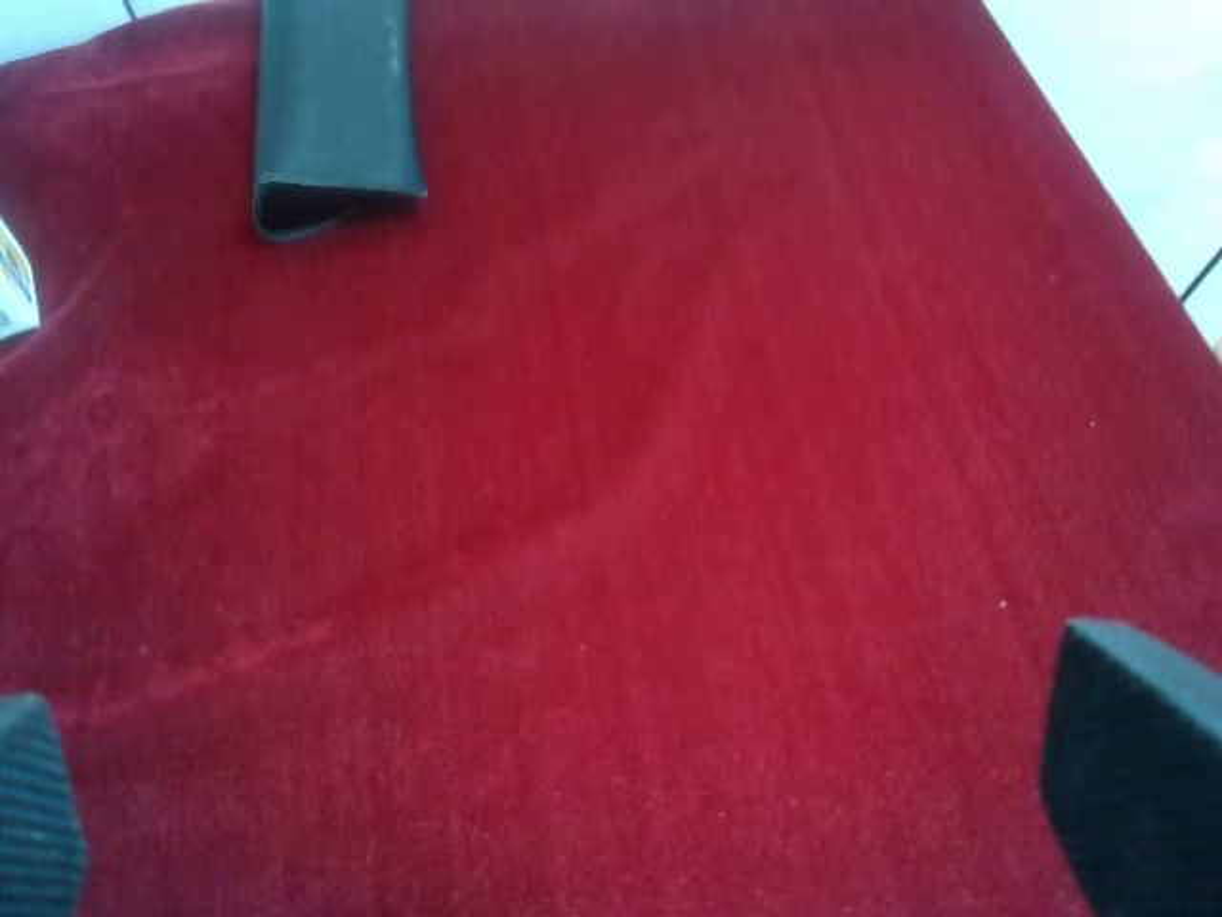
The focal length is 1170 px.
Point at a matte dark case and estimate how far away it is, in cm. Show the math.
Position in the image: (335, 115)
Edges: (256, 120), (413, 120)
Size in the image = 413 - 256 = 157 px
True size ≈ 6.4 cm
Distance from the camera = focal length × true size / size in the image = 1170 × 6.4 / 157 = 47.7 cm
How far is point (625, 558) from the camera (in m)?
0.405
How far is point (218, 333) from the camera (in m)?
0.473
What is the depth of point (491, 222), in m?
0.501
